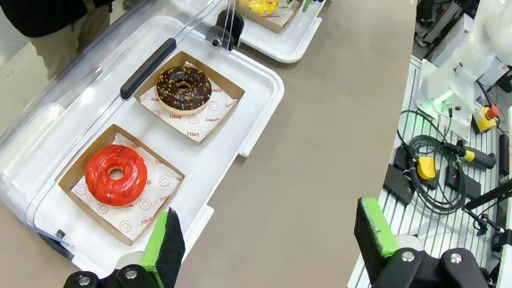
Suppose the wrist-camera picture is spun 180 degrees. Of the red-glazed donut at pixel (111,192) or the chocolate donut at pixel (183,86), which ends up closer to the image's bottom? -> the chocolate donut
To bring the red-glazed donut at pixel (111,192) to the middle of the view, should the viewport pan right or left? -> left
